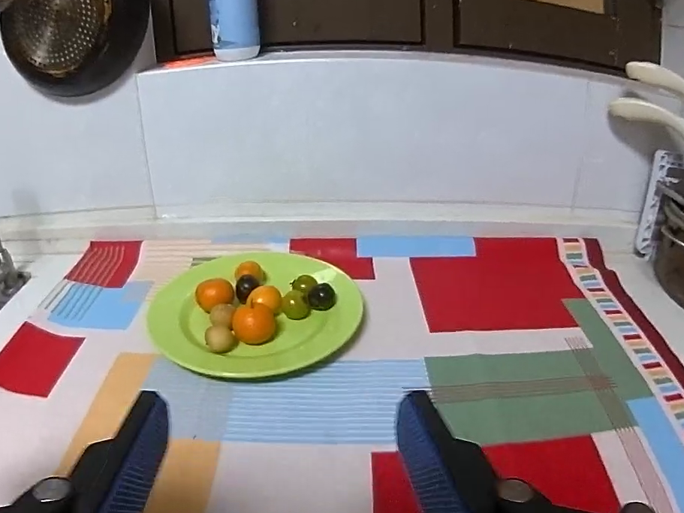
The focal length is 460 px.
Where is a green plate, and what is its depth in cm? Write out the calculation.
Location: (177, 325)
Endpoints: (147, 322), (363, 308)
Apparent size = √((363 − 147)² + (322 − 308)²) = 216 px
Actual size ≈ 21.7 cm
Distance = focal length × actual size / apparent size = 460 × 21.7 / 216 = 46.2 cm
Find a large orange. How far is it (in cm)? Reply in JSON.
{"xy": [252, 325], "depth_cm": 42.4}
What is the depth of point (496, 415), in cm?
33.8
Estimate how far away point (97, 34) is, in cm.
46.5
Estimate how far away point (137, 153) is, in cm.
58.5
